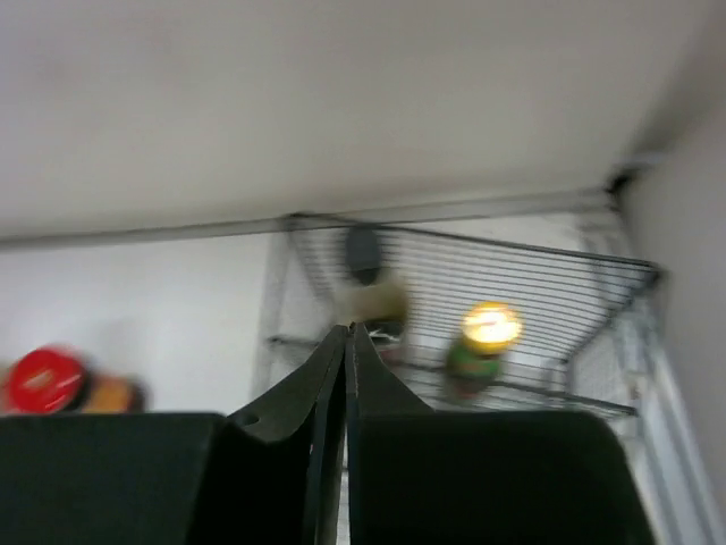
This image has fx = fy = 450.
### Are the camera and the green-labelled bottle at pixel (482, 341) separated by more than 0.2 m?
Yes

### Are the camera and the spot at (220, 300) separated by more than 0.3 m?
Yes

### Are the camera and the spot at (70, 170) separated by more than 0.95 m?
No

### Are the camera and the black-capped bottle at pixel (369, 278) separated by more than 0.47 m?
No

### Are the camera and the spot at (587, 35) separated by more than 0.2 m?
Yes

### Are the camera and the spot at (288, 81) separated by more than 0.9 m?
No

